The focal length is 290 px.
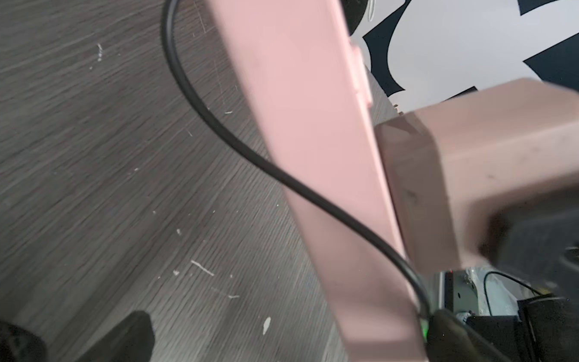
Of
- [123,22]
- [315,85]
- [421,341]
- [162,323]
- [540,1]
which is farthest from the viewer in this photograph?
[540,1]

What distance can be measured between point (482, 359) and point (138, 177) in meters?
0.17

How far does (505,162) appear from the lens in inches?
2.61

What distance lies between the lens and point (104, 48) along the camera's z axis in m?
0.17

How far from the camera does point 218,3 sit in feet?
0.20

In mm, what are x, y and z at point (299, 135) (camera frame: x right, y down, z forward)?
(2, -11, 73)

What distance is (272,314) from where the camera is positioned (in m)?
0.20

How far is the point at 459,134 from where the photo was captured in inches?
2.65

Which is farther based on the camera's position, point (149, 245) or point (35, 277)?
point (149, 245)

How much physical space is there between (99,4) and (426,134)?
21.4 centimetres

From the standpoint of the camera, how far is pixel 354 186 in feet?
0.25

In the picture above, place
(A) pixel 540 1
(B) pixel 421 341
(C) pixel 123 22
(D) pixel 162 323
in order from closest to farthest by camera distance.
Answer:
1. (B) pixel 421 341
2. (D) pixel 162 323
3. (C) pixel 123 22
4. (A) pixel 540 1

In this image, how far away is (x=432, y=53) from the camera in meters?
0.45

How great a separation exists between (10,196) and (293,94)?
0.459ft

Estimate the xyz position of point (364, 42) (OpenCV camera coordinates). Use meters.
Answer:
(0.126, -0.221, 0.481)

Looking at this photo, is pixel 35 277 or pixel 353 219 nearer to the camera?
pixel 353 219

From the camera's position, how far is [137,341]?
89 millimetres

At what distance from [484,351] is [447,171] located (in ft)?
0.14

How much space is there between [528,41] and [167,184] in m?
0.50

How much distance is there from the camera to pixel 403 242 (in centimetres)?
8.4

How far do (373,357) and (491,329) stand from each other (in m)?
0.29

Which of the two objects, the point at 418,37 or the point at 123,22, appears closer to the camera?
the point at 123,22

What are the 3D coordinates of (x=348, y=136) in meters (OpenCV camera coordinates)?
(0.015, -0.011, 0.071)
